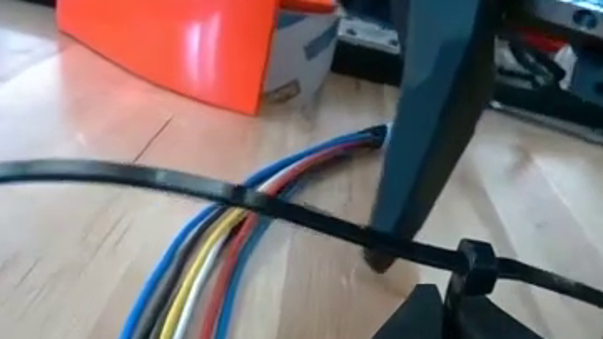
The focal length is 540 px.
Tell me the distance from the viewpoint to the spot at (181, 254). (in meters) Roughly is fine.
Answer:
~0.17 meters.
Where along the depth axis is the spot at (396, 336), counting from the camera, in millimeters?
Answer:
~76 millimeters.
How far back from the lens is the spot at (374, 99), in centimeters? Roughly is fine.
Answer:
~34 centimeters.
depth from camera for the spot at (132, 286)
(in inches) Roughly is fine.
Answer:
~6 inches.
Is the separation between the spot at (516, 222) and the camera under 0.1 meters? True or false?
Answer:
False.
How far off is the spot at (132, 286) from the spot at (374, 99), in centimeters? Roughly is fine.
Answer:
~22 centimeters.
